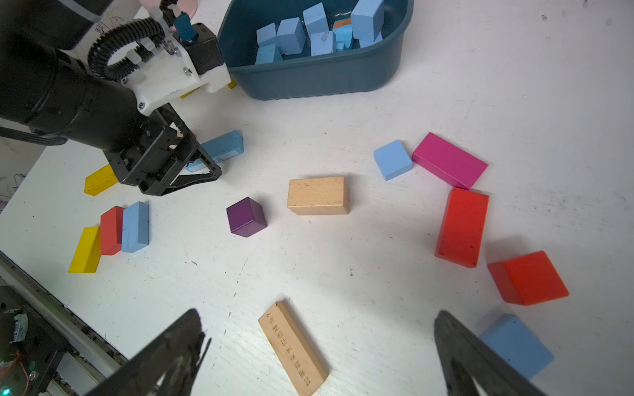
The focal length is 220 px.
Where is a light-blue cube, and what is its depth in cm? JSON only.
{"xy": [507, 337], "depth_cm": 16.3}
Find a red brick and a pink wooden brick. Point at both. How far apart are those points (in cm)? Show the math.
Red brick: pixel (529, 283), depth ≈ 15.9 cm
Pink wooden brick: pixel (447, 161), depth ≈ 21.3 cm
Gap in the image plane ≈ 9.4 cm
Depth gap = 21.3 - 15.9 = 5.4 cm
Total distance = √(gap in the image plane² + depth gap²) = √(9.4² + 5.4²) = 10.8 cm
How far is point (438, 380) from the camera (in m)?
0.18
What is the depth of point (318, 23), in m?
0.31
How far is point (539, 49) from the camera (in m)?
0.24
